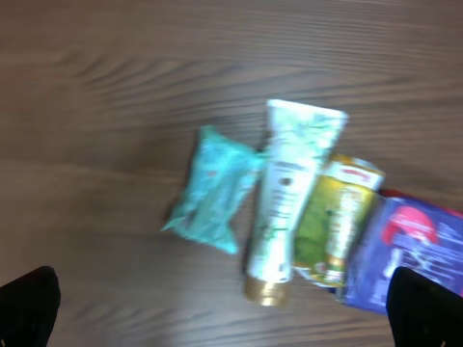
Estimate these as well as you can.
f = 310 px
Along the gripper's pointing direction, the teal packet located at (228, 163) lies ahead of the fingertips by two hundred nineteen millimetres.
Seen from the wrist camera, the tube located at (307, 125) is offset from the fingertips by ninety-two millimetres to the right.
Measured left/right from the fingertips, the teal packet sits eleven millimetres to the right.
